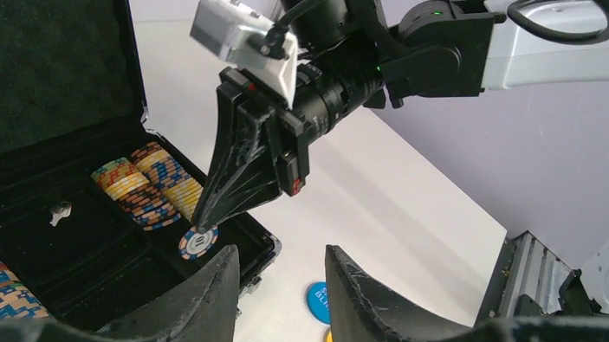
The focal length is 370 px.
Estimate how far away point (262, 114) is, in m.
0.252
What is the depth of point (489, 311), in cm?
55.0
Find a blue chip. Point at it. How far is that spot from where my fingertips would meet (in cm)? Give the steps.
Where the fingertips would meet: at (282, 253), depth ~ 14.9 cm
Blue chip: at (318, 305), depth ~ 41.2 cm
Ahead = object depth - fingertip depth = 41.2 - 14.9 = 26.3 cm
Right of the fingertips ~ 3.7 cm
Down from the fingertips ~ 8.9 cm
Total distance = sqrt(ahead**2 + right**2 + down**2) = sqrt(26.3**2 + 3.7**2 + 8.9**2) = 28.0 cm
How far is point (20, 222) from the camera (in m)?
0.324
